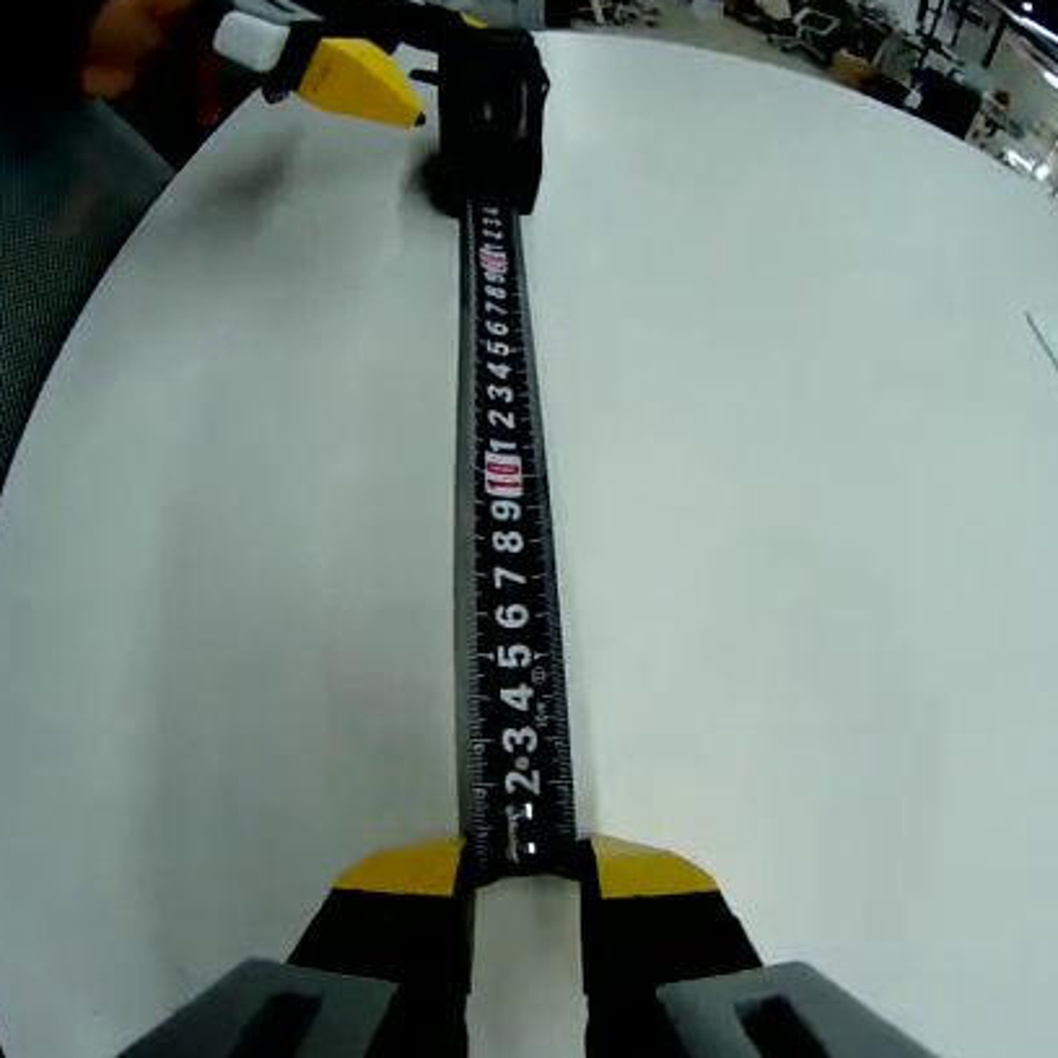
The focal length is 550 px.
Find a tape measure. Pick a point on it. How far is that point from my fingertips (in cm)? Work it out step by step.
Where the fingertips would meet: at (524, 832), depth ≈ 12.5 cm
Tape measure: at (514, 696), depth ≈ 12.3 cm
Ahead = object depth - fingertip depth = 12.3 - 12.5 = -0.2 cm
Right of the fingertips ≈ -0.3 cm
Down from the fingertips ≈ -3.6 cm
Total distance = sqrt(ahead^2 + right^2 + down^2) = sqrt((-0.2)^2 + (-0.3)^2 + (-3.6)^2) = 3.6 cm
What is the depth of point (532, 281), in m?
0.191
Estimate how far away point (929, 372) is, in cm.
18.3
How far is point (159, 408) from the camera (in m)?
0.175
